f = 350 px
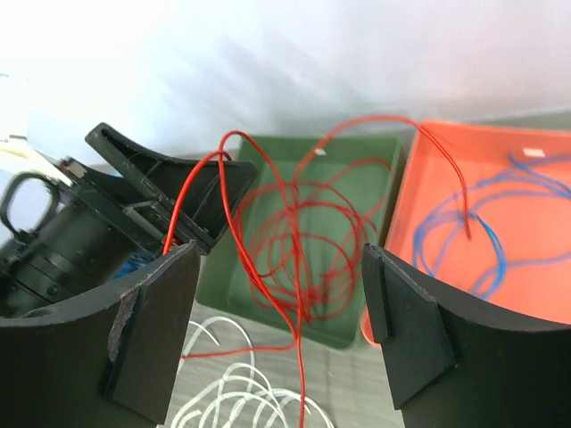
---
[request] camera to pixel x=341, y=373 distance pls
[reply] Roughly 33.5 cm.
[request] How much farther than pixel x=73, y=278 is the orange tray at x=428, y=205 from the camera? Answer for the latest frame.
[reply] Roughly 13.4 cm.
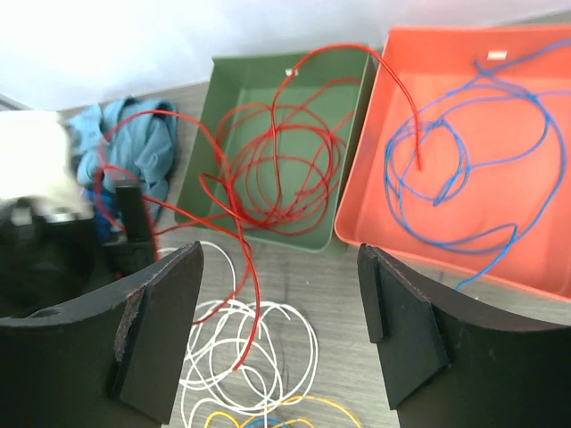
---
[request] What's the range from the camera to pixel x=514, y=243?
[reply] Roughly 29.0 cm.
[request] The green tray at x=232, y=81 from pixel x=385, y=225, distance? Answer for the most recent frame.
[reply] Roughly 25.8 cm.
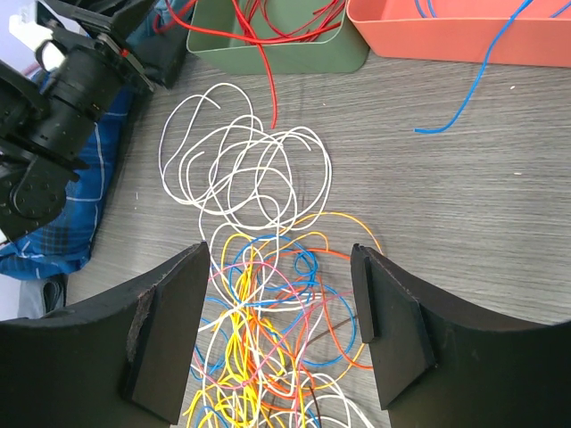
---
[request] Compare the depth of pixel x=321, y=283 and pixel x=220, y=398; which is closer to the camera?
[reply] Pixel x=321, y=283.
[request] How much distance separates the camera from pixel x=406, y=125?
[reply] Roughly 29.2 cm.
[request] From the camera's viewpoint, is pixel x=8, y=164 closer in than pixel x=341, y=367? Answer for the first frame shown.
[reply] Yes.
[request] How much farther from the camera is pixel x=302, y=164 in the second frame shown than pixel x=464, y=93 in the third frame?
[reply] 12.3 cm.
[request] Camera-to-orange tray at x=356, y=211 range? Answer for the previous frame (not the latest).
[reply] Roughly 34.2 cm.
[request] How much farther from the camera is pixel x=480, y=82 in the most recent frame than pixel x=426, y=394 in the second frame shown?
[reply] 18.1 cm.
